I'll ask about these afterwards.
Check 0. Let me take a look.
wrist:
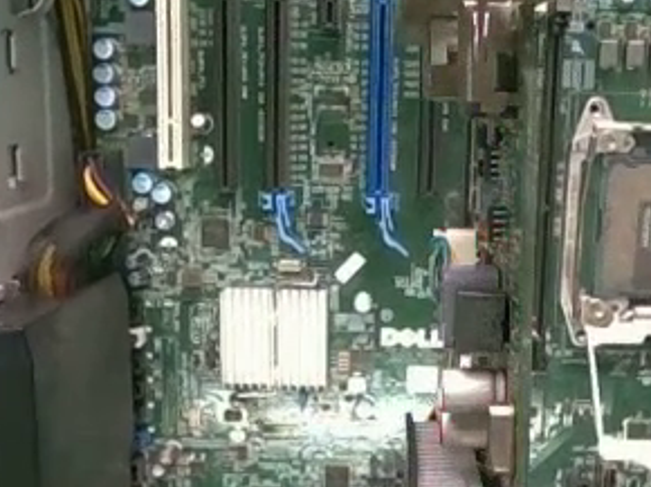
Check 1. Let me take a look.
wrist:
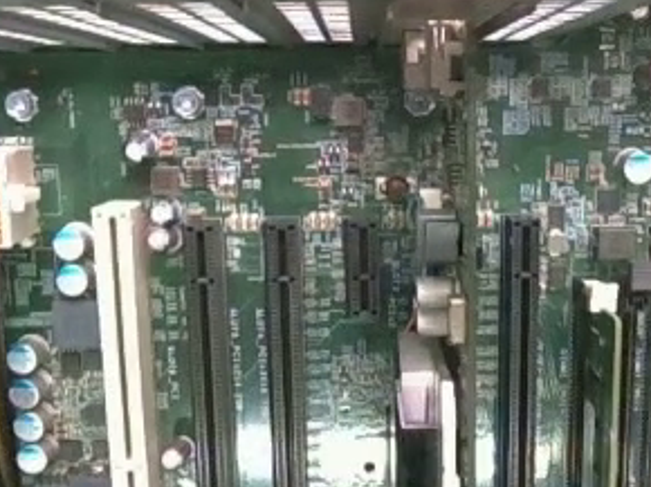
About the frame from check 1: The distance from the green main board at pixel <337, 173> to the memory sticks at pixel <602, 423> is 9.7 centimetres.
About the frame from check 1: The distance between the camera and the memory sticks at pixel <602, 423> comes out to 23.1 centimetres.
